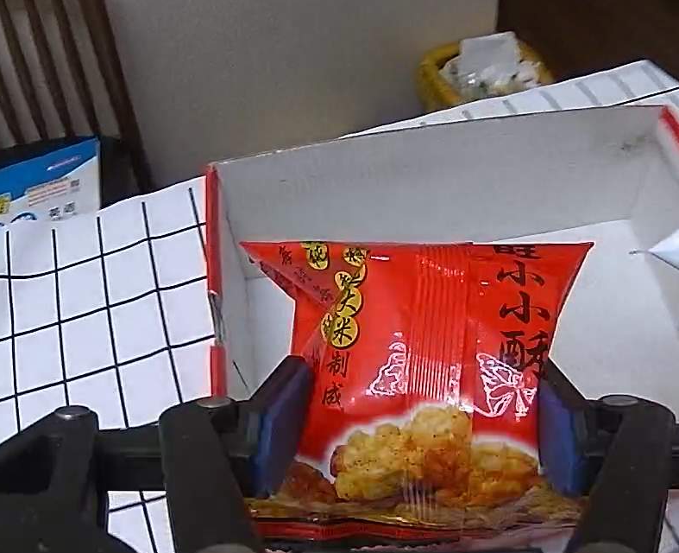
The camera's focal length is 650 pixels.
How far away from the viewer does the surface at (283, 305) sit (mm)? I'd say 410 millimeters.
how far away is the surface at (100, 143) from the camera in this shot
In mm, please. It's 970 millimeters away.
Relative to the camera, is the surface at (40, 215) farther off than the surface at (559, 52)? True or false? false
nearer the camera? the surface at (257, 491) or the surface at (68, 311) The surface at (257, 491).
How far from the camera would you say the surface at (22, 456) is (mm)? Depth: 87 millimeters.
From the surface at (559, 52), how far is the surface at (100, 143) (mm)? About 1390 millimeters, straight-line.
Find the distance between the surface at (22, 456) and the surface at (283, 305). In mm, please. It's about 323 millimeters.
